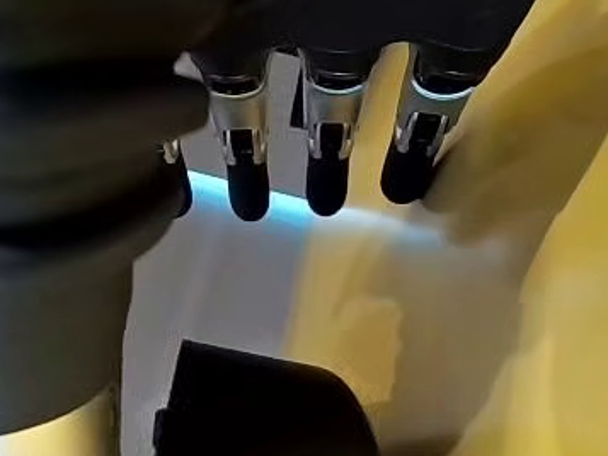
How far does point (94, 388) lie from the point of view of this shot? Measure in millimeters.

70 mm

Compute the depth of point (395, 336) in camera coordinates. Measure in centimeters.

14 cm

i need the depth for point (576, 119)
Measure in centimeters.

11 cm

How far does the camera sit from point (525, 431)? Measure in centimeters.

8 cm

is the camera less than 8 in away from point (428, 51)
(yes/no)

yes

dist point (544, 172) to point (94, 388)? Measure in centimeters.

9 cm

